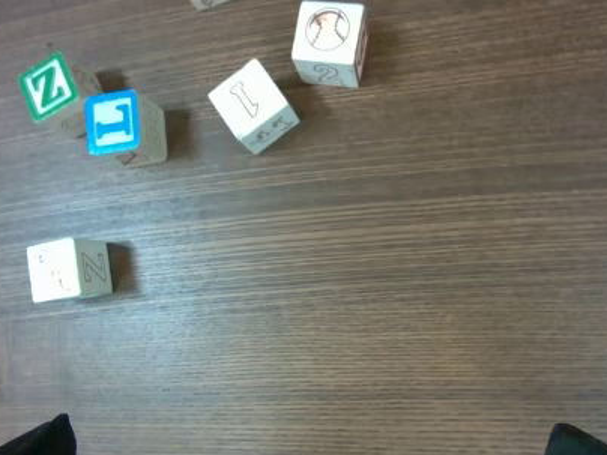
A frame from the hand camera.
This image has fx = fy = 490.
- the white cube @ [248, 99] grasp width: 1.2in.
